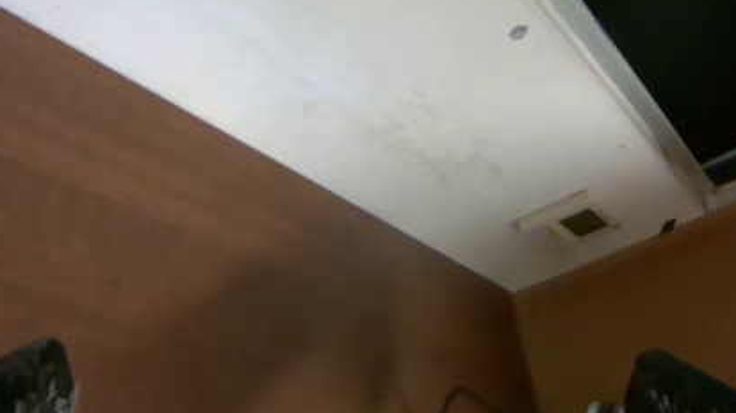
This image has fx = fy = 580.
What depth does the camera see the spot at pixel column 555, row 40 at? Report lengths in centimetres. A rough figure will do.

Looks like 61 centimetres.

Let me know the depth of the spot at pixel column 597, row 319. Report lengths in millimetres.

Close to 1030 millimetres.

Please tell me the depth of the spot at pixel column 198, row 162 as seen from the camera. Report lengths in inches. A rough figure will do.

Depth: 25 inches.

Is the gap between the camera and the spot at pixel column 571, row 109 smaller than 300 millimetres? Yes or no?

no

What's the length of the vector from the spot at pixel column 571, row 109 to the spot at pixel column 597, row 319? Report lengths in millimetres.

Just about 478 millimetres.

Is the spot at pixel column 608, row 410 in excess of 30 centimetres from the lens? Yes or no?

yes

